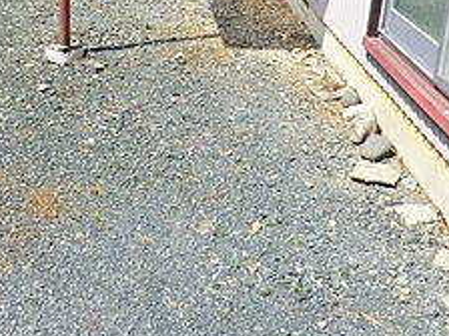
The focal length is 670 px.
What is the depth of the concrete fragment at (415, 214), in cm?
240.5
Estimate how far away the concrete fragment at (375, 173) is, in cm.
264.2
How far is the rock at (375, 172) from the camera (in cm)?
264.2
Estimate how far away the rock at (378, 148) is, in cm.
282.3
